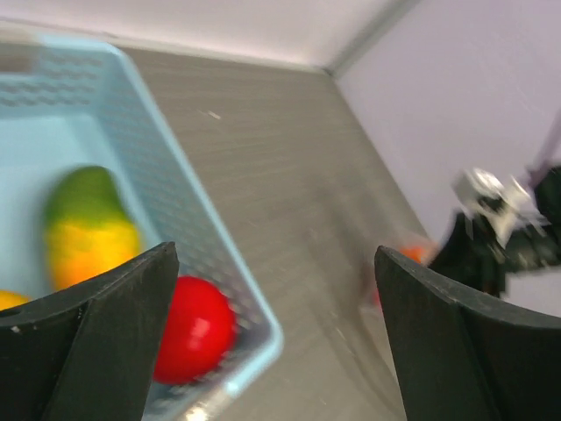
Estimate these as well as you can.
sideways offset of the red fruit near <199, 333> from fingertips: 5.4 cm to the left
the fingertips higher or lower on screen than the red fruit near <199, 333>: higher
